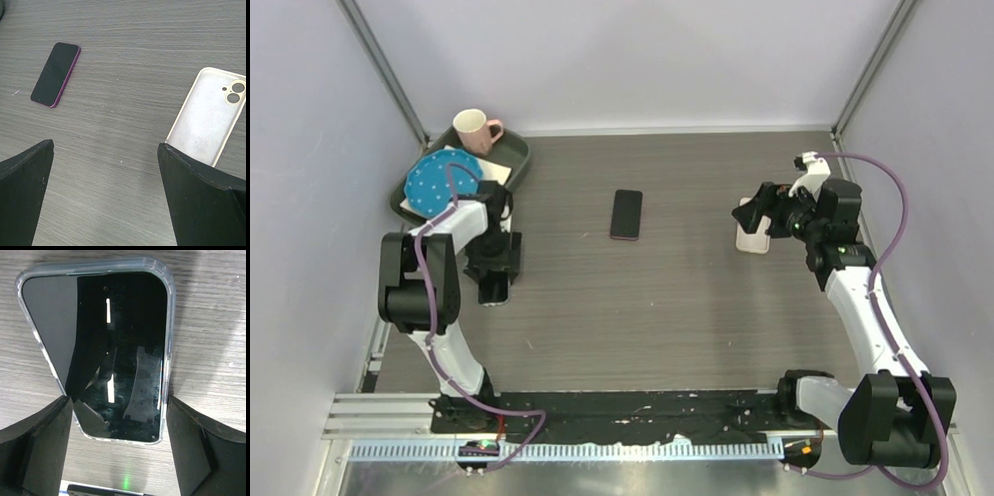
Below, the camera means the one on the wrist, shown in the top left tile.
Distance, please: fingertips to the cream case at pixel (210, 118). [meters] 0.216 m.
